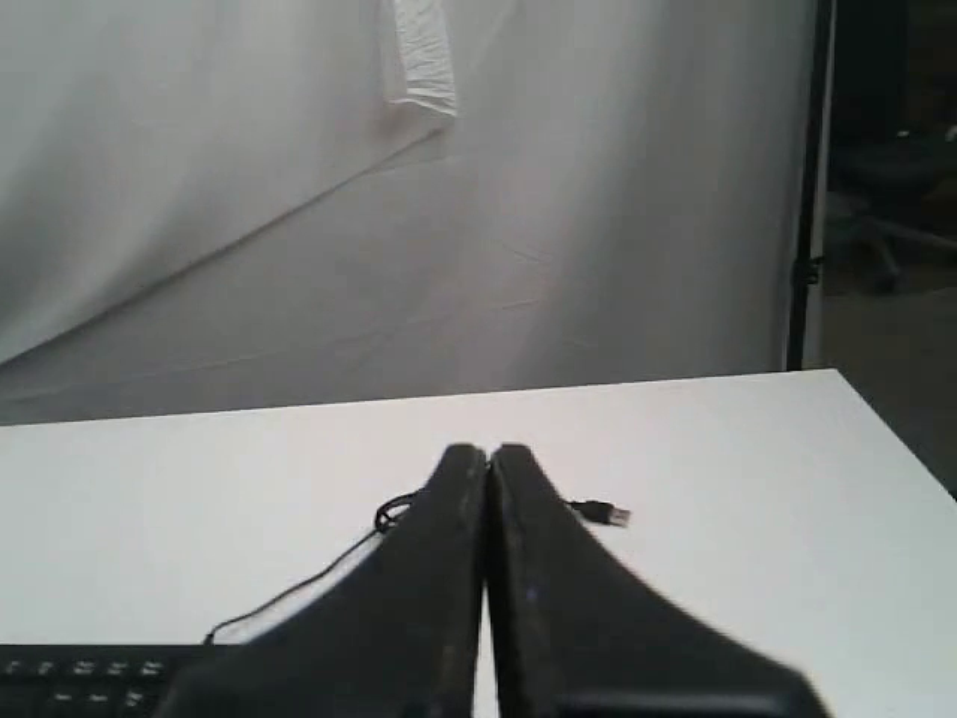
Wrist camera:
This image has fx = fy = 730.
What is the current distance between the fingertips and the keyboard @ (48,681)?
[a] 359 millimeters
[b] 1635 millimeters
[c] 767 millimeters
[d] 3487 millimeters
a

